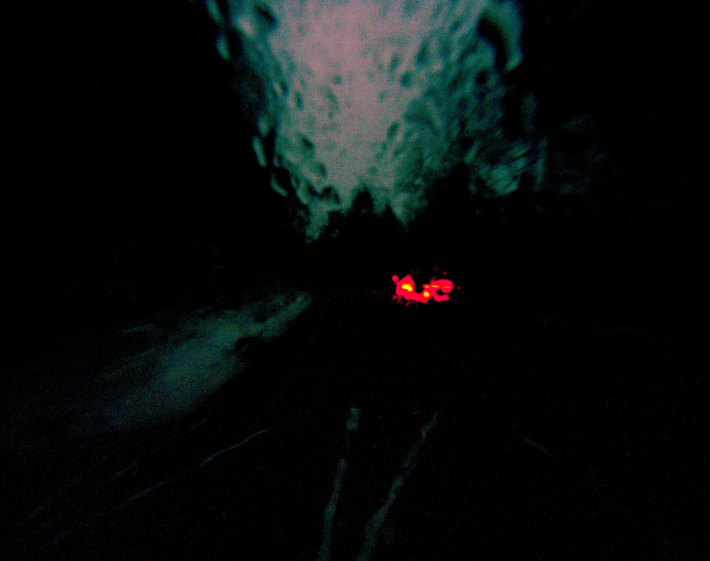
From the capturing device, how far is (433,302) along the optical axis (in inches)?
316

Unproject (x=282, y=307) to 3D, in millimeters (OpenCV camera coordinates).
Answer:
(-4031, 1319, 13550)

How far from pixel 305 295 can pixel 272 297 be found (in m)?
13.9

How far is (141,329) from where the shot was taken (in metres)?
4.69

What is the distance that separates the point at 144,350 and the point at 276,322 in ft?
18.4

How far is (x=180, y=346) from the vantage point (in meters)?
5.04

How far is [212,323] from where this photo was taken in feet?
21.8

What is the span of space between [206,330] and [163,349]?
1.45 m

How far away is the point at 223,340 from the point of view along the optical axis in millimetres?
6144

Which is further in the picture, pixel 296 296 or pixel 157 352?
pixel 296 296

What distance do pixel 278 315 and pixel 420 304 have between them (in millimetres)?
6578

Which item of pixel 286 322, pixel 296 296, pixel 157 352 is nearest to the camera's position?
pixel 157 352

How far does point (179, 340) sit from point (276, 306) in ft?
25.5

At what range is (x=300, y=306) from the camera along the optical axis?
16.1m

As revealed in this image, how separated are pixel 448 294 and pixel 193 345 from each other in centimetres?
706

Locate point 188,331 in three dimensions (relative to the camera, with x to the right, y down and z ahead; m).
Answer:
(-3.77, 1.08, 5.61)

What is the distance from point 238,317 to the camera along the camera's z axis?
795cm

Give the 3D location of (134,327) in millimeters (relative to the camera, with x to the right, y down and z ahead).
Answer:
(-4029, 801, 4527)

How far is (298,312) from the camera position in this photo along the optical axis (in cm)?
1271

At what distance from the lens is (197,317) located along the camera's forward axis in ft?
21.0

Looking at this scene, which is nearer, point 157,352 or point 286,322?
point 157,352

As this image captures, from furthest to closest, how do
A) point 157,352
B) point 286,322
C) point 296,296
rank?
point 296,296 → point 286,322 → point 157,352
